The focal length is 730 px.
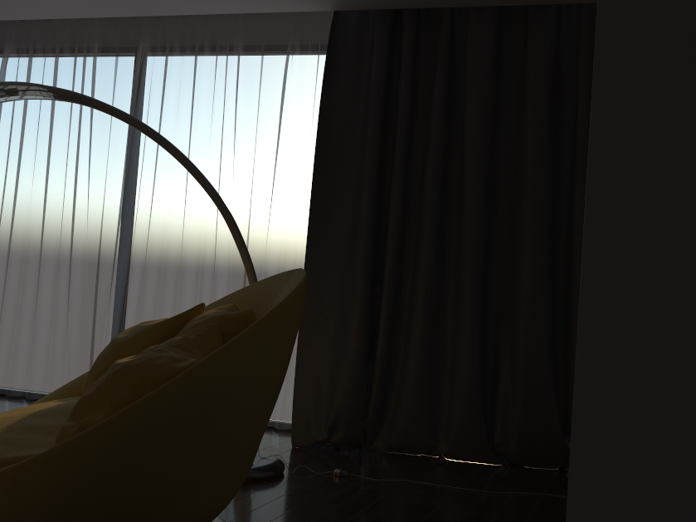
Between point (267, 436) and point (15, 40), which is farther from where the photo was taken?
point (15, 40)

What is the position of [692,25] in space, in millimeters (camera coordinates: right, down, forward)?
(311, -213, 637)

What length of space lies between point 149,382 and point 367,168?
7.55 ft

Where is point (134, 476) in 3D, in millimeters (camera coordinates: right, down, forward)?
(-569, 578, 2008)

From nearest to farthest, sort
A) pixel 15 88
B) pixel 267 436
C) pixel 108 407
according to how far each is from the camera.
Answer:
pixel 108 407 < pixel 15 88 < pixel 267 436

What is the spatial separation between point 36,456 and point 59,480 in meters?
0.09

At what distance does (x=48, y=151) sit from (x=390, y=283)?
2.73 metres

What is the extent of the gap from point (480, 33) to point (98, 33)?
9.08ft

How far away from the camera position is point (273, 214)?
4.71 metres

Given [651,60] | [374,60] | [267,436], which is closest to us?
[651,60]

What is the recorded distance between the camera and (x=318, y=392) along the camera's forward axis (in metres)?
4.22

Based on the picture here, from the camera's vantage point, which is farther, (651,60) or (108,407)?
(108,407)

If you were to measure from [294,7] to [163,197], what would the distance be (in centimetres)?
162

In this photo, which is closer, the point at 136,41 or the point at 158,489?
the point at 158,489

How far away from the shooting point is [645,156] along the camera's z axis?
2.12 feet

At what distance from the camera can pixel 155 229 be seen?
197 inches

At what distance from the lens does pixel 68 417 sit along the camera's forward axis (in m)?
2.33

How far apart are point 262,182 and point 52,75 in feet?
6.04

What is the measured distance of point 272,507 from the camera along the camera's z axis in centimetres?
310

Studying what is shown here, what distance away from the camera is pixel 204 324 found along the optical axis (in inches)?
102

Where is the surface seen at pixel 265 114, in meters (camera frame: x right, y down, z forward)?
(-0.53, -0.95, 4.82)

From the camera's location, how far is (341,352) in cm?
417

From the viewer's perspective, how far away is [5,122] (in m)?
5.46
